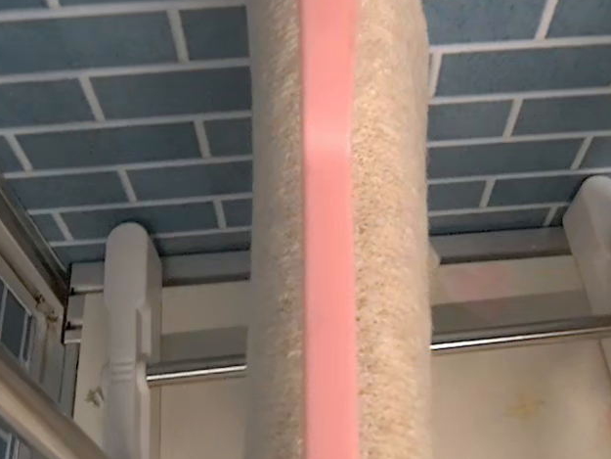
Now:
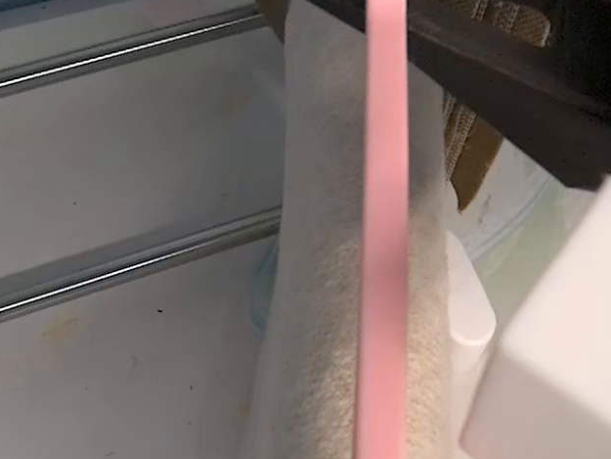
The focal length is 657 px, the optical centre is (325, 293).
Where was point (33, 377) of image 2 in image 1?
out of view
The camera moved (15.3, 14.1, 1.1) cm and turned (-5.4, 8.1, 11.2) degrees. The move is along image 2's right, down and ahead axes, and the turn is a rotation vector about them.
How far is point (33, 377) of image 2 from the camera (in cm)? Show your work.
In image 1: out of view, so can't triangulate
Depth ~ 40.8 cm
